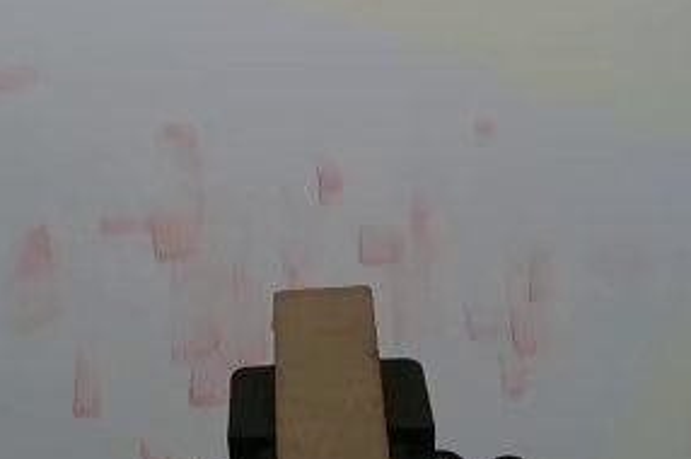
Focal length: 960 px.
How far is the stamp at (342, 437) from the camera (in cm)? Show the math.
Physical span ≈ 1.8 cm
Opposite edges: (273, 441), (389, 435)
Apparent span = √((389 - 273)² + (441 - 435)²) = 116 px
Distance = focal length × physical span / apparent span = 960 × 1.8 / 116 = 14.9 cm
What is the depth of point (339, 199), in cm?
29.4
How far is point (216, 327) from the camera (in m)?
0.267
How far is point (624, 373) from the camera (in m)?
0.247
